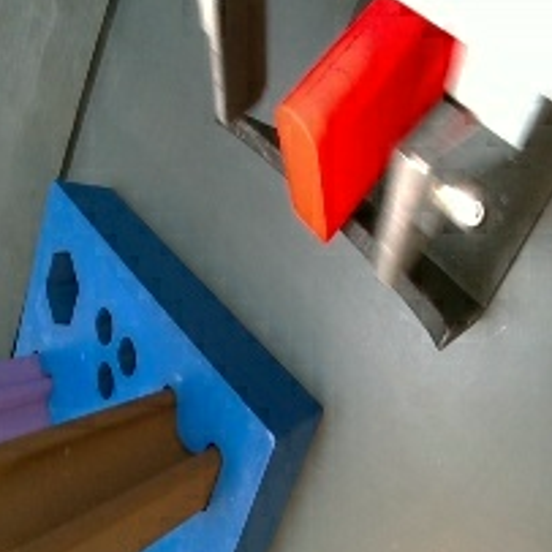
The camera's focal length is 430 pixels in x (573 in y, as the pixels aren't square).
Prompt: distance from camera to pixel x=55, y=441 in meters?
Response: 0.188 m.

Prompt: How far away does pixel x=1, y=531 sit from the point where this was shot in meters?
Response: 0.165 m.

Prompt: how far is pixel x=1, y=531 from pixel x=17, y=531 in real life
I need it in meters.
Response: 0.005 m.

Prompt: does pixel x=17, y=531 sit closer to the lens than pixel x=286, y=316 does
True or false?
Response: True.

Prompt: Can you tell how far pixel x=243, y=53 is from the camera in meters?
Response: 0.155 m.

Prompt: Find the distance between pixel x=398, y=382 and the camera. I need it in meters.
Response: 0.222 m.

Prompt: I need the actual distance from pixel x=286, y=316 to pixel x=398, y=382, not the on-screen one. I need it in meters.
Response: 0.072 m.

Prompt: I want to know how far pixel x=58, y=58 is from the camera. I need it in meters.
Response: 0.351 m.

